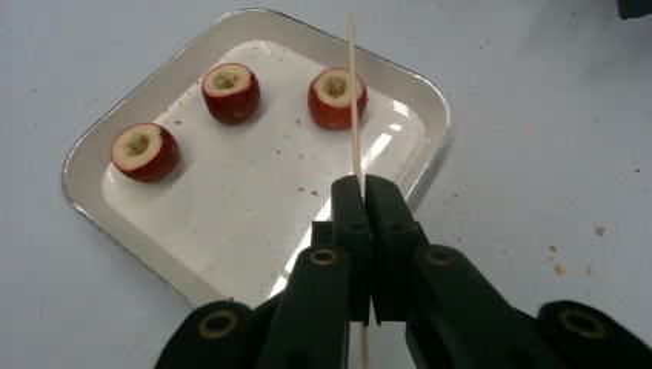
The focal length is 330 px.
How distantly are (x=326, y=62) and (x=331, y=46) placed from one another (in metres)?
0.010

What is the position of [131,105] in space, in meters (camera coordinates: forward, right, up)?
(0.176, -0.103, 0.042)

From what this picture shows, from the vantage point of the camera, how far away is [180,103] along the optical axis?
0.628ft

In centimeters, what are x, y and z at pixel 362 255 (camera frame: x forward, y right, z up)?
(7.7, 0.8, -1.6)

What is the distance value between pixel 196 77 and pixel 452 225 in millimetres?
165

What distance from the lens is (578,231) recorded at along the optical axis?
15.4 cm

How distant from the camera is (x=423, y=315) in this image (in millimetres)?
68

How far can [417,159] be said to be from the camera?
0.169 meters

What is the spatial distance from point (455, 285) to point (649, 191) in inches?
6.61

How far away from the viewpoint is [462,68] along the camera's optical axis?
0.201m

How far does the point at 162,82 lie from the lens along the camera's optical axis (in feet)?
0.603

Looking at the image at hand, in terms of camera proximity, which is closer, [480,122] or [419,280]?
[419,280]

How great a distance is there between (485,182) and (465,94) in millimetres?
56

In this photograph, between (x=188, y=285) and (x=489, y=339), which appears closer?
(x=489, y=339)

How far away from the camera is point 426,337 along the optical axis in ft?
0.221

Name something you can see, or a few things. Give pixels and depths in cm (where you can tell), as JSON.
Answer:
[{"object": "thin wooden skewer", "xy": [354, 99]}, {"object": "tray", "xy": [429, 99], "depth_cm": 17.4}]

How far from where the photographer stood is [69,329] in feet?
0.468

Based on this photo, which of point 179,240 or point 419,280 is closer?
point 419,280
